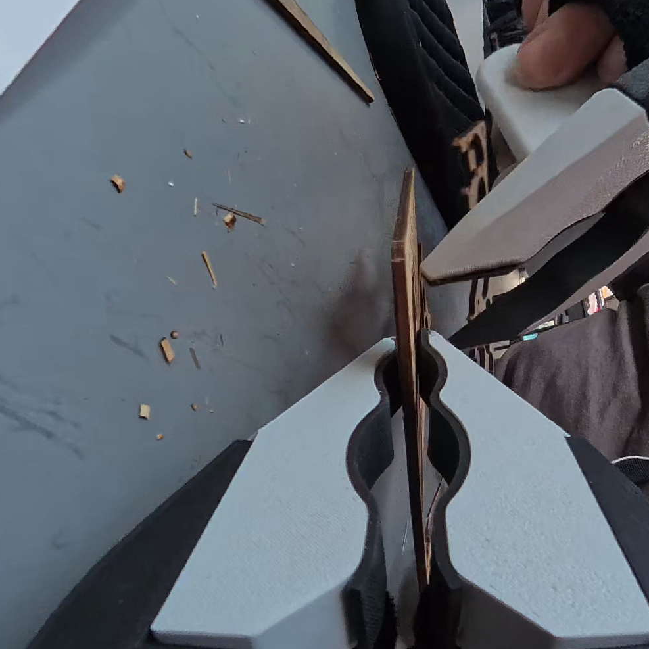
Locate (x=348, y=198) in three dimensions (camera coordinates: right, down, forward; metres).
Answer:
(0.011, -0.043, 0.197)

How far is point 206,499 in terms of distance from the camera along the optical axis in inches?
3.36

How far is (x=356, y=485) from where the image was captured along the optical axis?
8.5cm

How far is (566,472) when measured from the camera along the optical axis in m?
0.079

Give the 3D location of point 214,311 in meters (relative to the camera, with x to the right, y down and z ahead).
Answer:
(-0.022, -0.001, 0.124)

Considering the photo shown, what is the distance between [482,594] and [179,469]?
0.064 metres

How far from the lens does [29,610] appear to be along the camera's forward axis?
77mm

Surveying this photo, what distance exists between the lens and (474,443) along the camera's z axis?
0.089m

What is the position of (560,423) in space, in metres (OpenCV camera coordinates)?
(0.161, 0.069, 0.331)

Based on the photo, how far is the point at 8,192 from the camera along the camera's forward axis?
0.303 ft

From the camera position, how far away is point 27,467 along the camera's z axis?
83mm

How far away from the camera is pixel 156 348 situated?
0.354 ft

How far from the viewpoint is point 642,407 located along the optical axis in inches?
12.48

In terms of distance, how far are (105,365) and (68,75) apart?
51mm
